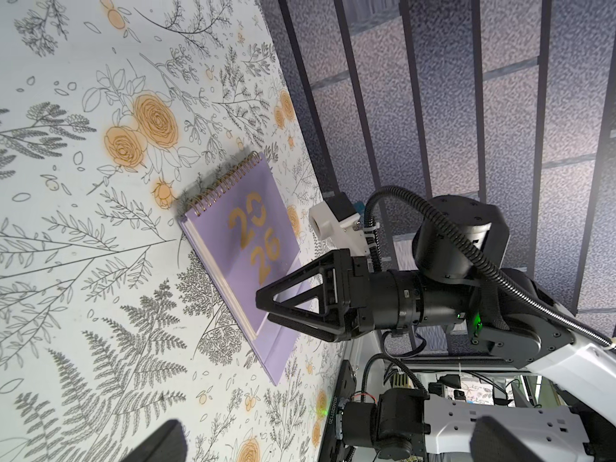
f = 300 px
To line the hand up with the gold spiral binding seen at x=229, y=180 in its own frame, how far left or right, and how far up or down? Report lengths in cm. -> left 9.7 cm, then up 2.2 cm
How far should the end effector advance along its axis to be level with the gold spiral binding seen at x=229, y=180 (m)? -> ~0.239 m
